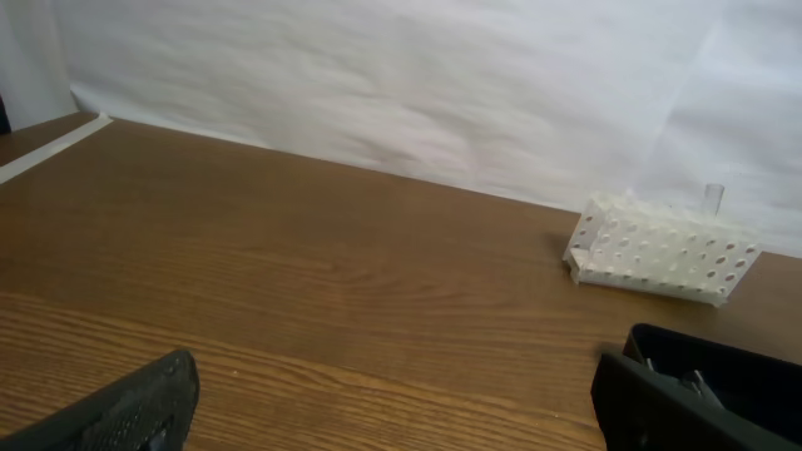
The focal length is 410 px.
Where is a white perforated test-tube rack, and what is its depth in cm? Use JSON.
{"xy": [653, 248], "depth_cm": 44.0}
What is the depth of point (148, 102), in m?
0.642
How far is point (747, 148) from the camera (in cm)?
55.6
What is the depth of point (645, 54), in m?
0.519
